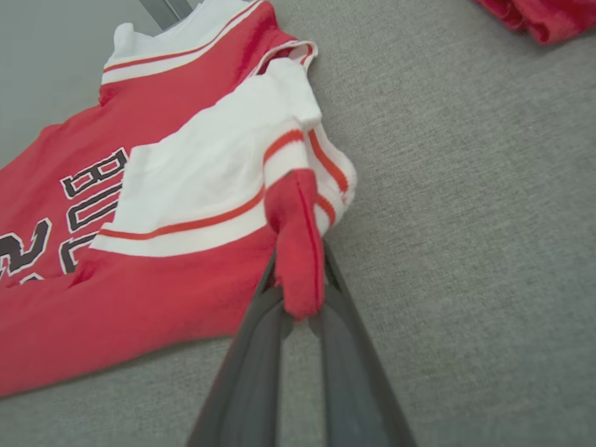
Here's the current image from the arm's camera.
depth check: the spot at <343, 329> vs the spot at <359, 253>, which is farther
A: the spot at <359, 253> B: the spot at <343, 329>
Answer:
A
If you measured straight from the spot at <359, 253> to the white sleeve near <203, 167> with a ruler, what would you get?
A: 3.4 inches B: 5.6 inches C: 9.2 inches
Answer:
A
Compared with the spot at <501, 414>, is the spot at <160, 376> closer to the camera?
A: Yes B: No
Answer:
B
